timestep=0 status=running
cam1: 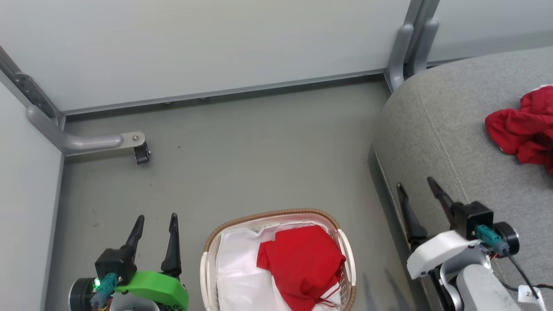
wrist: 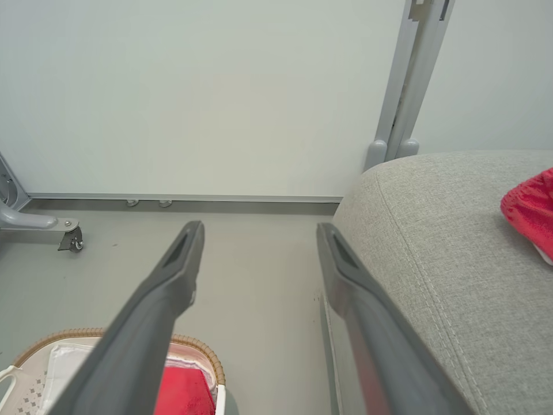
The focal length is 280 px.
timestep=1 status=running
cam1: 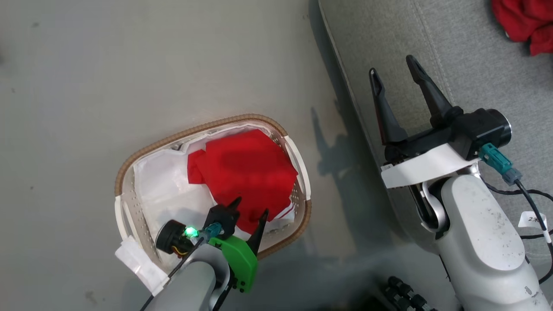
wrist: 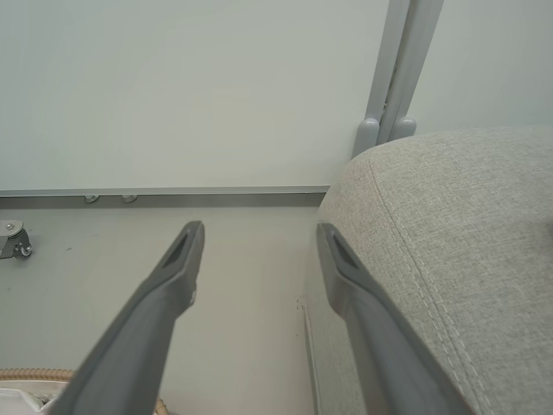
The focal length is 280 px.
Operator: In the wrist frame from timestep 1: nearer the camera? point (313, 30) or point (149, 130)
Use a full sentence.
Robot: Of point (313, 30) and point (149, 130), the camera is closer to point (313, 30).
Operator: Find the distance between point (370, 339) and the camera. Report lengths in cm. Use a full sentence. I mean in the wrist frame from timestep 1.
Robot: Point (370, 339) has a depth from the camera of 6.6 cm.
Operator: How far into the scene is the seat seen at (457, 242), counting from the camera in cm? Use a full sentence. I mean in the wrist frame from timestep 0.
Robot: The depth of the seat seen at (457, 242) is 25.7 cm.
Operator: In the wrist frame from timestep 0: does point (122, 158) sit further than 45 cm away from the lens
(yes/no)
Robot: yes
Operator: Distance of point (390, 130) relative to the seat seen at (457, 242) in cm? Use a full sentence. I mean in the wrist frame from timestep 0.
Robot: Taking depth into account, the seat seen at (457, 242) and point (390, 130) are 45.6 cm apart.
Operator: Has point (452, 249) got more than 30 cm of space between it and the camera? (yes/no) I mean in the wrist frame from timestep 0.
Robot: no
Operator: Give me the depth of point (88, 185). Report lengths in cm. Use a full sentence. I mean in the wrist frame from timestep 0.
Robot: The distance from the camera to point (88, 185) comes out to 76.1 cm.
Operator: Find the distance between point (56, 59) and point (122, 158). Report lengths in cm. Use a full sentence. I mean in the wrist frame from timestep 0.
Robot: Between point (56, 59) and point (122, 158), the distance is 24.4 cm.
